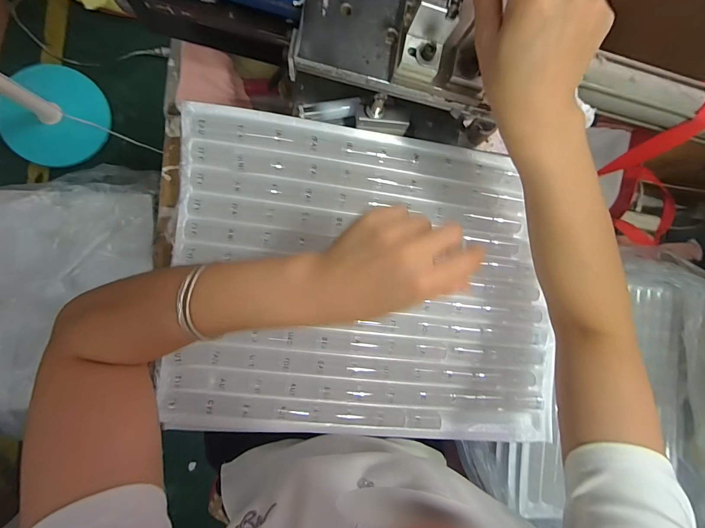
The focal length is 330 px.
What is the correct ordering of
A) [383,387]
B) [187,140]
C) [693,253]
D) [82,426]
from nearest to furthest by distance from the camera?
[82,426] < [187,140] < [383,387] < [693,253]

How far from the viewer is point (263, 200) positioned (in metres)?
0.352

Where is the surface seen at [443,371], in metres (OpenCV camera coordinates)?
(0.107, 0.127, 0.387)

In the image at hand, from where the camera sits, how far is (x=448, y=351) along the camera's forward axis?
1.273 feet

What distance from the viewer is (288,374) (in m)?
0.362

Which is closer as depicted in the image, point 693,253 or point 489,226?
point 489,226

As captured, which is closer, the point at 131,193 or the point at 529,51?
the point at 529,51

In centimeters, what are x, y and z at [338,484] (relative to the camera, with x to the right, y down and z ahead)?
(-1.0, 16.5, 24.5)

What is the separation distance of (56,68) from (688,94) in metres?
1.348

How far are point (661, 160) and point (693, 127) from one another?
39.7cm

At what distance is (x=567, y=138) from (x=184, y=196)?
0.351 meters

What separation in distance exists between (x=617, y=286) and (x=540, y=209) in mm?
90

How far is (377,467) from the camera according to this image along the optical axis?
26.4 cm

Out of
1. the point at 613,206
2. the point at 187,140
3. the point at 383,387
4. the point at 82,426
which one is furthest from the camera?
the point at 613,206

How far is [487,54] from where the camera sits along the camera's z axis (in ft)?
0.719

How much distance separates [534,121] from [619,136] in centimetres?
62.1

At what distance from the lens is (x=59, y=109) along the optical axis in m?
0.891

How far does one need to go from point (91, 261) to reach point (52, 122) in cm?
57.2

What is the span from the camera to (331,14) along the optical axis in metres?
0.270

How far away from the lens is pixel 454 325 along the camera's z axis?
0.387 m

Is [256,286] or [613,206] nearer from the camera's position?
[256,286]

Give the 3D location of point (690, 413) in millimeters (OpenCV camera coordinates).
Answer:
(645, 285, 626)

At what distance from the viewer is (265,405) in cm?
36.0
